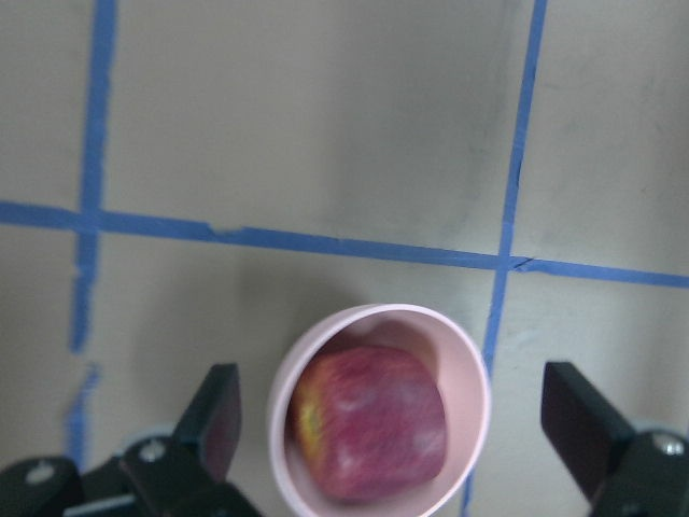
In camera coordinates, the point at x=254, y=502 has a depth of 11.3 inches.
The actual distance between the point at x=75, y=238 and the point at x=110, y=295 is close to 1.2 inches.
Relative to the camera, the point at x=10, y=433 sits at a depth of 9.2 inches.
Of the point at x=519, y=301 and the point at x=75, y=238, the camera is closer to the point at x=75, y=238.
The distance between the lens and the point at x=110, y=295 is 9.5 inches.
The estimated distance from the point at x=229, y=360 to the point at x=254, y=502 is 3.4 inches.
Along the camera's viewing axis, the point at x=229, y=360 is 10.6 inches out.
